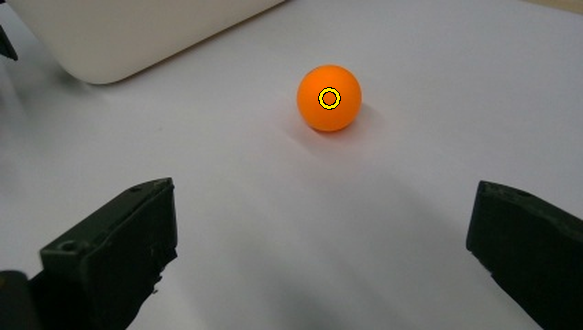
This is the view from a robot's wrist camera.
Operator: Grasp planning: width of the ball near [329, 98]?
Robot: Roughly 0.038 meters.
